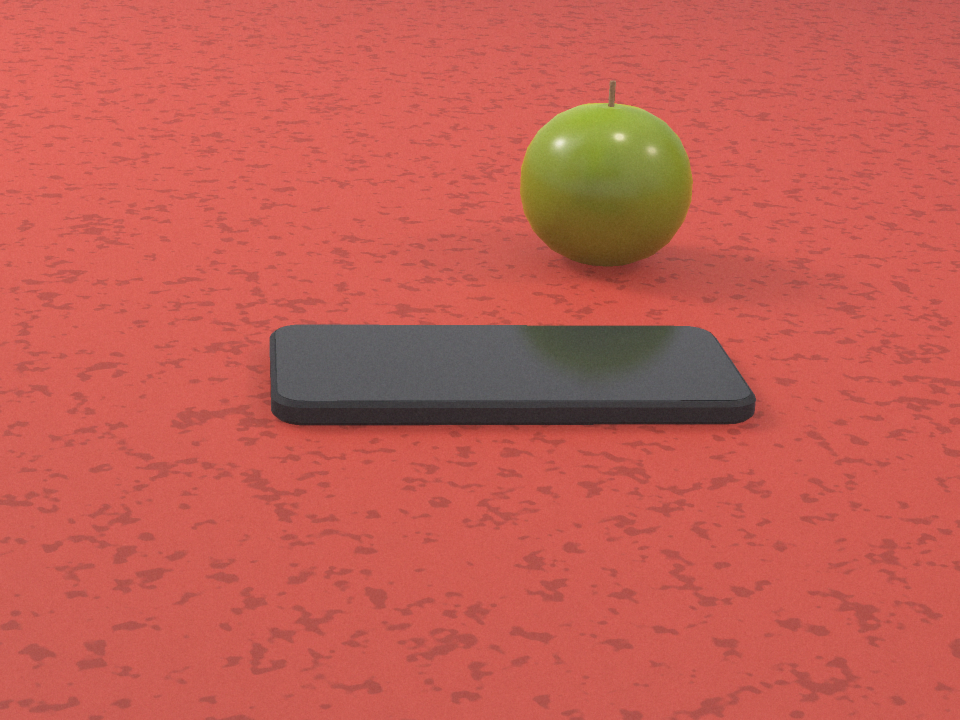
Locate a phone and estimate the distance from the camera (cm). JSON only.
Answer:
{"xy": [504, 375], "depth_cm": 61.9}

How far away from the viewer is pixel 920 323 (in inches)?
28.09

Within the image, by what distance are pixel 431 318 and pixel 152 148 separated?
273 mm

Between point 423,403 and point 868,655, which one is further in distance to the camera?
point 423,403

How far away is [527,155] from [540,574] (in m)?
0.285

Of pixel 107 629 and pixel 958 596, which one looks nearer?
pixel 107 629

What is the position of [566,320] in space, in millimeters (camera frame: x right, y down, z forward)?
(32, -15, 699)

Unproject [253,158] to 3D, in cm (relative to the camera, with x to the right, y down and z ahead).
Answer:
(-10.8, -9.6, 90.3)

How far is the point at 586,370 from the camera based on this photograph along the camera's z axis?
627 mm

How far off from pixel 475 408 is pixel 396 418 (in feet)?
0.082

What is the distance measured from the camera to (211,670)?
44.8 cm

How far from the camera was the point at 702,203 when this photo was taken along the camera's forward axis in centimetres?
86.1

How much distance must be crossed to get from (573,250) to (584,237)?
1.1cm

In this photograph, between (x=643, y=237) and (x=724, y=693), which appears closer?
(x=724, y=693)

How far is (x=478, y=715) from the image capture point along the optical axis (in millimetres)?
434

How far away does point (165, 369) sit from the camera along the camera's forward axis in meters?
0.634

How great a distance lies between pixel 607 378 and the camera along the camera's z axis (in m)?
0.620

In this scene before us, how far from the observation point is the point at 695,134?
989mm
